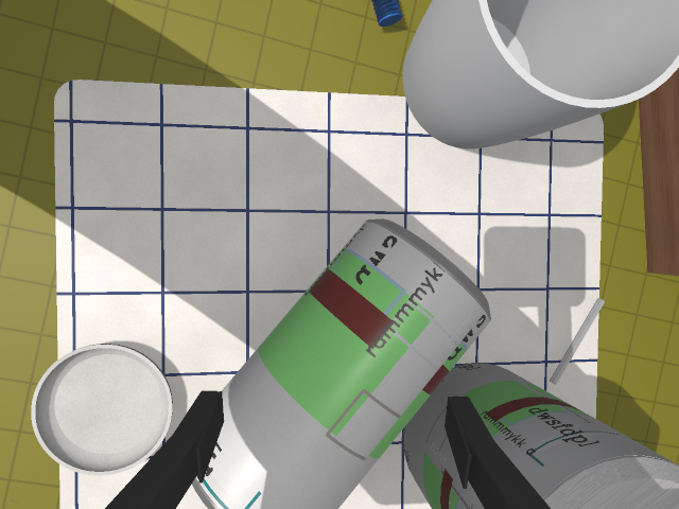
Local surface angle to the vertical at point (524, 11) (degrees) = 5
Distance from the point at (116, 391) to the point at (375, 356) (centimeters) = 12.6
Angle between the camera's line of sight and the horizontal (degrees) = 81
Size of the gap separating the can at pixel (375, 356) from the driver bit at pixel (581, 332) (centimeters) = 7.0
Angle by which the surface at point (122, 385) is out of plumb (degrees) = 90
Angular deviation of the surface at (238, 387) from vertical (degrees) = 19
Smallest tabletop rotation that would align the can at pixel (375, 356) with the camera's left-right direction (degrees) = 49
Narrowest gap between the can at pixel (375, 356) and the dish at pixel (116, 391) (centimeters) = 1.5
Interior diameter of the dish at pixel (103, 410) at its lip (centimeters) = 5.5
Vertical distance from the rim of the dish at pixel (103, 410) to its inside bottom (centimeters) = 0.7
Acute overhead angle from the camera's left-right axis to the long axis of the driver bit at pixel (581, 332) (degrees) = 58
